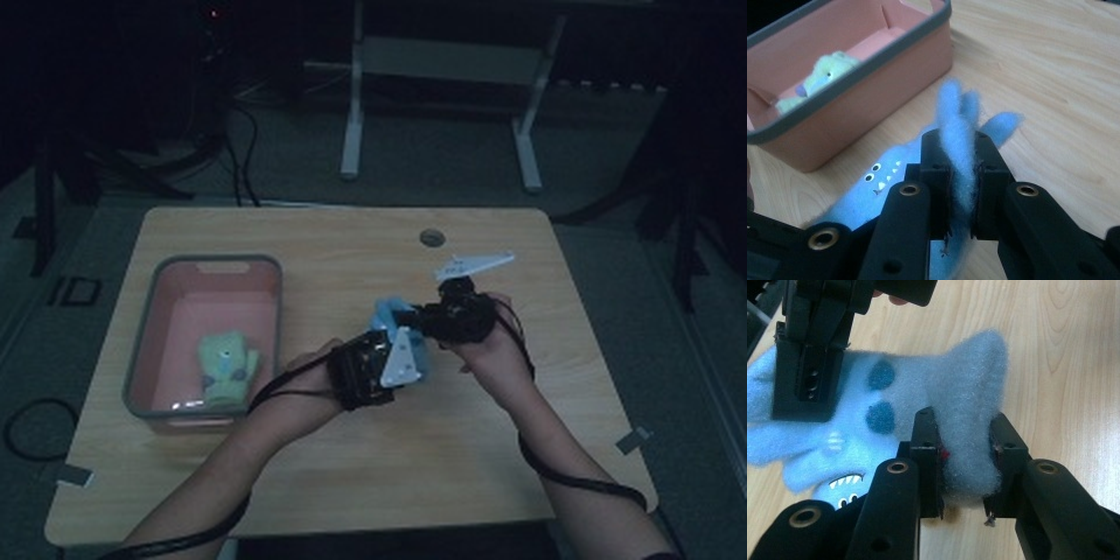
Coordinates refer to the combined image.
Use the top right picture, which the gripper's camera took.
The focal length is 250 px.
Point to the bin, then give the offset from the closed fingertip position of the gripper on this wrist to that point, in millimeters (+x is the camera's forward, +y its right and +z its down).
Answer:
(857, 70), offset (128, -80, -73)

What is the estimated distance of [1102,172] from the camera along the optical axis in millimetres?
229

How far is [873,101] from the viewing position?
28.4 centimetres

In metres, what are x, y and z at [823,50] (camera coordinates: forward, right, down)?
(0.389, -0.172, -0.139)

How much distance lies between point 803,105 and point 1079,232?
23.4 centimetres

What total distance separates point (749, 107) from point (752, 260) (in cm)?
30.3

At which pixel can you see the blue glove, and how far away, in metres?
[962, 140], 0.092 metres

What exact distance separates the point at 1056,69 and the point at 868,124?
0.775 feet

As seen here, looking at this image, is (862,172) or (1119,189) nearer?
(1119,189)

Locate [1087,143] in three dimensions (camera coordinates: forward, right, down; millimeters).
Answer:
(248, 150, 3)

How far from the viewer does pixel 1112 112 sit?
26.1cm

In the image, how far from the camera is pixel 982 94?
0.309m

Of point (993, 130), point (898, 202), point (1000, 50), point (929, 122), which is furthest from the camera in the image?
point (1000, 50)

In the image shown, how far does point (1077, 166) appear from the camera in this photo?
236 millimetres

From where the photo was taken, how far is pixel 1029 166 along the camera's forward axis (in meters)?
0.245

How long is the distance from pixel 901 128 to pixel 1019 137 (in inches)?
5.25

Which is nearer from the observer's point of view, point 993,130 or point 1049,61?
point 993,130

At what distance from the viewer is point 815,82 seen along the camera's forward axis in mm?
312

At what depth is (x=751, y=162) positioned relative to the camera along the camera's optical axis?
317 mm
